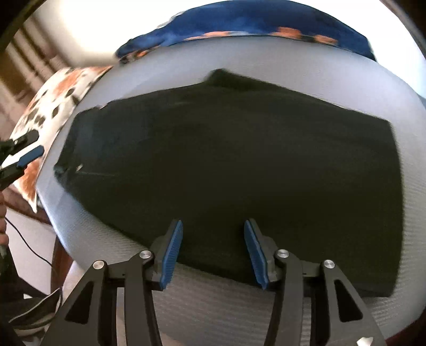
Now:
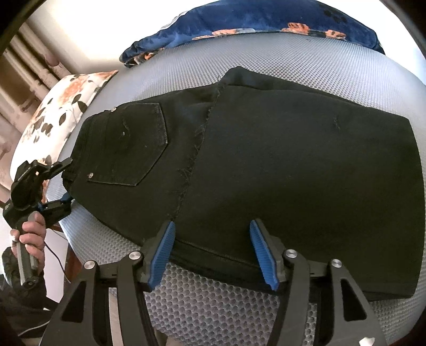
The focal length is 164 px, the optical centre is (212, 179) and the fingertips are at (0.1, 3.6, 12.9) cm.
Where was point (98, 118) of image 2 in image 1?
[90, 113]
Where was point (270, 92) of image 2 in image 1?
[251, 92]
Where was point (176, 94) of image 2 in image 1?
[164, 92]
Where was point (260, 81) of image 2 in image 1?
[241, 83]
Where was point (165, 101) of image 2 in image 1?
[153, 99]
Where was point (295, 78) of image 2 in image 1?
[280, 81]
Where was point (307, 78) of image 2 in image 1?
[293, 81]
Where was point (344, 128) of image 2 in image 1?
[325, 129]
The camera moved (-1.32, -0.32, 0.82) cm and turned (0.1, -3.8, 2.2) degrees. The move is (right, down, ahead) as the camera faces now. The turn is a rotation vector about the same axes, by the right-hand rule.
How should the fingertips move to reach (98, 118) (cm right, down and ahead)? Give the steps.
Match in image 1: (90, 113)
Lens distortion: too large to triangulate
Depth by eye ≈ 22.1 cm
Right of the camera ≈ -20.1 cm
Down from the camera ≈ -10.8 cm
Offset = (right, down, depth) − fingertips = (-20.1, -10.8, 22.1) − (0.1, 3.6, 12.9) = (-20.2, -14.4, 9.2) cm
Would the fingertips close on that exact spot? no
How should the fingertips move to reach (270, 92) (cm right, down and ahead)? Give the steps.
Match in image 1: (251, 92)
Lens distortion: too large to triangulate
Depth by eye ≈ 15.5 cm
Right of the camera ≈ 6.4 cm
Down from the camera ≈ -9.7 cm
Offset = (right, down, depth) − fingertips = (6.4, -9.7, 15.5) − (0.1, 3.6, 12.9) = (6.3, -13.3, 2.6) cm
Would the fingertips close on that exact spot? no
